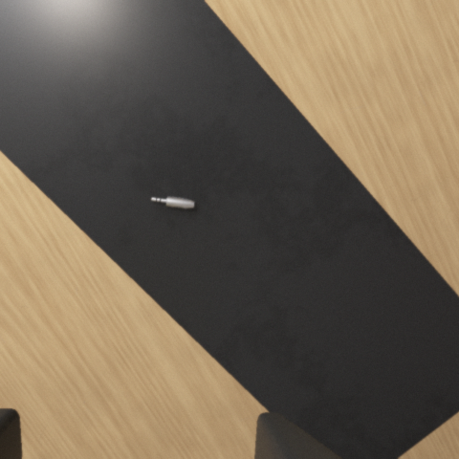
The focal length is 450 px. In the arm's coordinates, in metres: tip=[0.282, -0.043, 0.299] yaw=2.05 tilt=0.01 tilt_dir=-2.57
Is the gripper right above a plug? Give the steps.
Plug: at (176, 202)
Spot straight below the gripper: (172, 217)
Gap right in the image ≈ 0.004 m
Gap up in the image ≈ 0.016 m
Image right, in the arm's axes = (cos(yaw), sin(yaw)) = (cos(2.05), sin(2.05)) = (-0.461, 0.887)
Image up, in the arm's axes = (-sin(yaw), cos(yaw)) = (-0.887, -0.461)
Move = gap right · image right + gap up · image up = 0.004 · (-0.461, 0.887) + 0.016 · (-0.887, -0.461) = (-0.016, -0.004) m
Goal = tip + move = (0.282, -0.043) + (-0.016, -0.004) = (0.266, -0.047) m
Distance to move = √((-0.016)² + (-0.004)²) = 0.016 m
Lined up (within 0.02 m)? 0.016 < 0.02, so yes
